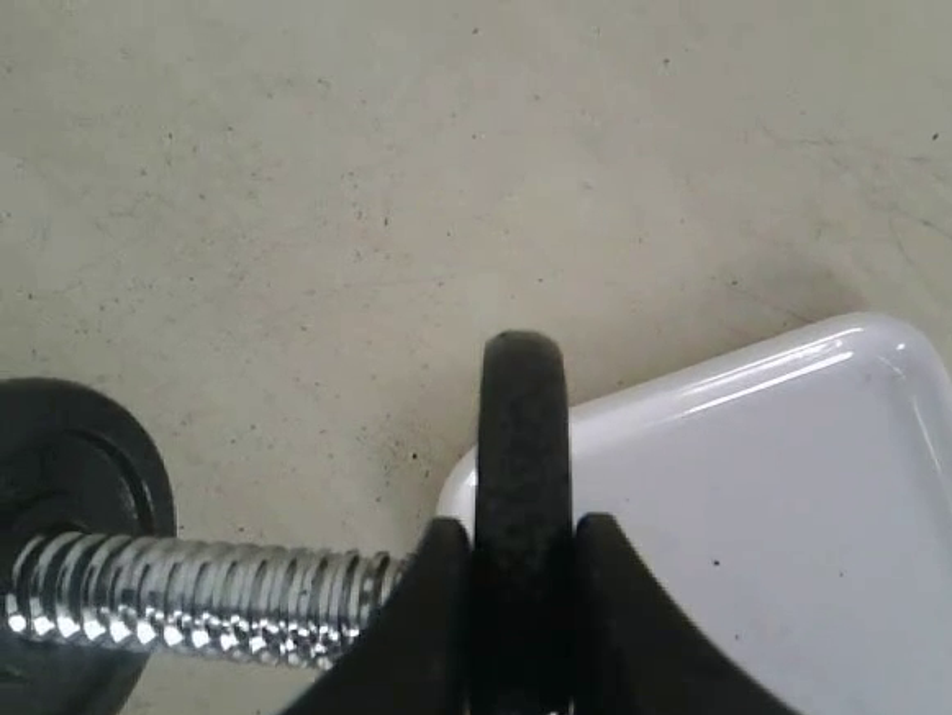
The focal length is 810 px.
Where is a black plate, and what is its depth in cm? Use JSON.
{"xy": [521, 410], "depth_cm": 10.7}
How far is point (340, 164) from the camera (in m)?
0.294
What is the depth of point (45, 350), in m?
0.275
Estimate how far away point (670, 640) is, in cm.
8.3
